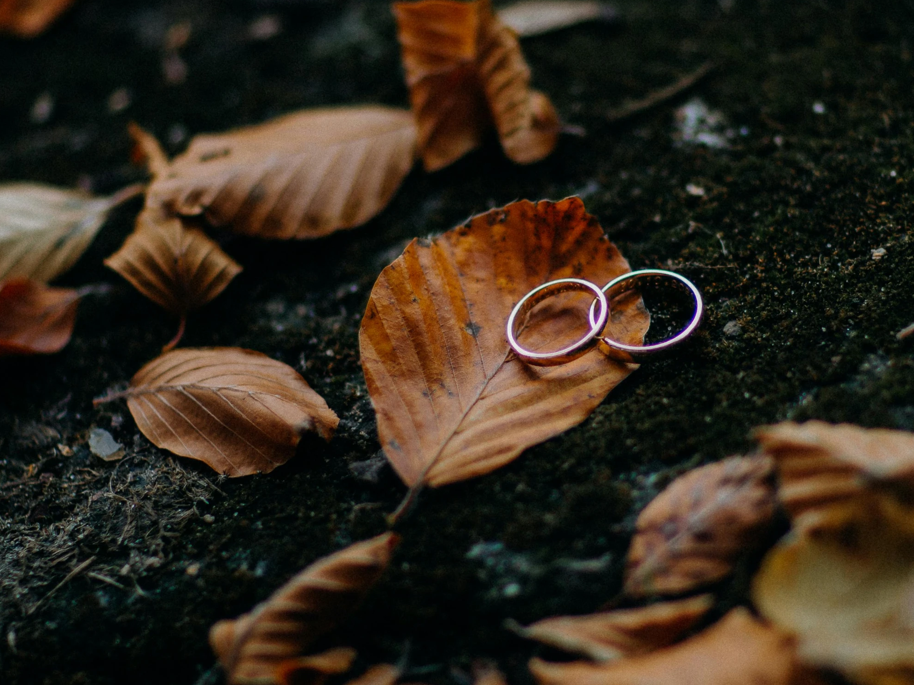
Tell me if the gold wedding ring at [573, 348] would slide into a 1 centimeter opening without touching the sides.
No.

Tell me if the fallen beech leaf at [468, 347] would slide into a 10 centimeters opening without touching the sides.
Yes.

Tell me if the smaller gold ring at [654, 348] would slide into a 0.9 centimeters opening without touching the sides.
No.

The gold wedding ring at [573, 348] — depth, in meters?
Depth: 0.159 meters.

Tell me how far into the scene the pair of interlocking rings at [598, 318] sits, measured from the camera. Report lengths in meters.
Roughly 0.164 meters from the viewpoint.

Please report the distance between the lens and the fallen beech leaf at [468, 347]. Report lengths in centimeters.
About 16.0 centimeters from the camera.

